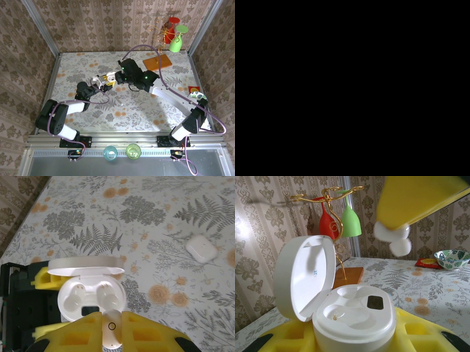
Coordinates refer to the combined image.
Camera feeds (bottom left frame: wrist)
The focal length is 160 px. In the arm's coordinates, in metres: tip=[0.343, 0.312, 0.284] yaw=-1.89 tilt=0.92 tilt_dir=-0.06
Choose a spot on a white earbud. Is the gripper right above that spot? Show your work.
White earbud: at (112, 331)
Where the gripper would land: (111, 320)
Offset right in the image ≈ 0.001 m
Offset up in the image ≈ -0.006 m
Image right, in the arm's axes = (cos(yaw), sin(yaw)) = (cos(-1.89), sin(-1.89)) = (-0.314, -0.949)
Image up, in the arm's axes = (-sin(yaw), cos(yaw)) = (0.949, -0.314)
Move = offset right × image right + offset up × image up = 0.001 × (-0.314, -0.949) + (-0.006) × (0.949, -0.314) = (-0.006, 0.001) m
Target = tip + move = (0.343, 0.312) + (-0.006, 0.001) = (0.337, 0.313) m
Length of the move = √((-0.006)² + 0.001²) = 0.006 m
Lined up (within 0.02 m)? 0.006 < 0.02, so yes
